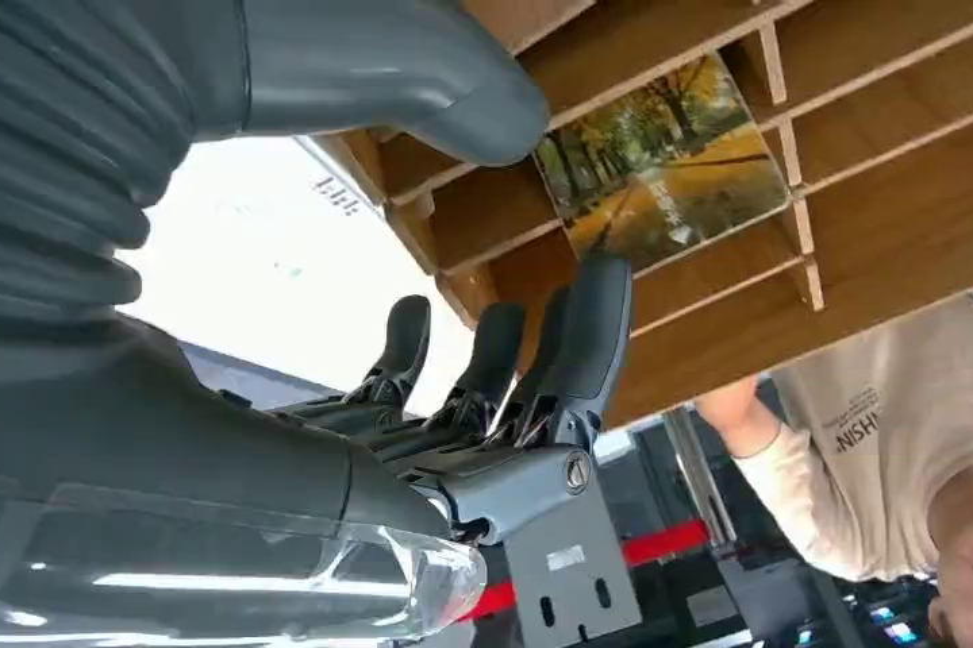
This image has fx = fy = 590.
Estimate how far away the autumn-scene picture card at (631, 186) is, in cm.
15.2
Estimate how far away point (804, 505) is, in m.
0.76
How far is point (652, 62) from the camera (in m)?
0.14
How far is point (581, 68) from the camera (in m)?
0.15
